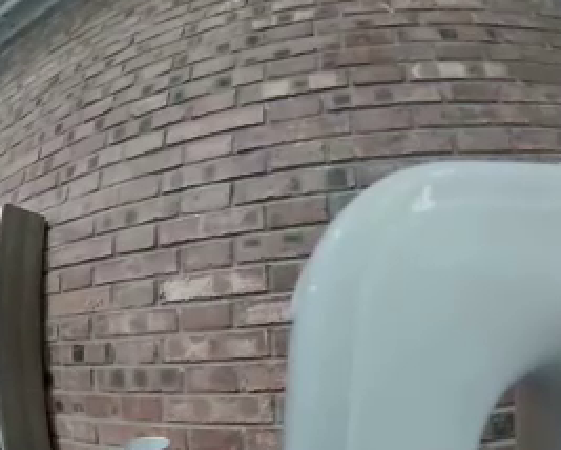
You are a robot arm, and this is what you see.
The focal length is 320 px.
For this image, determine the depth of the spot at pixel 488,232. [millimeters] ~56 millimeters
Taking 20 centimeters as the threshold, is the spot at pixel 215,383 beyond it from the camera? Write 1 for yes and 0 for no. 1
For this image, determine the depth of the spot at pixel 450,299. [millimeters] ~54 millimeters
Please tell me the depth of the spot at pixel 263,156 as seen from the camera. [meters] ~0.653 meters
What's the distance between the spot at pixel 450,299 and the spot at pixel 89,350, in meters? ~0.796 meters
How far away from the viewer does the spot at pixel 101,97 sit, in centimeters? ~89.0 centimeters
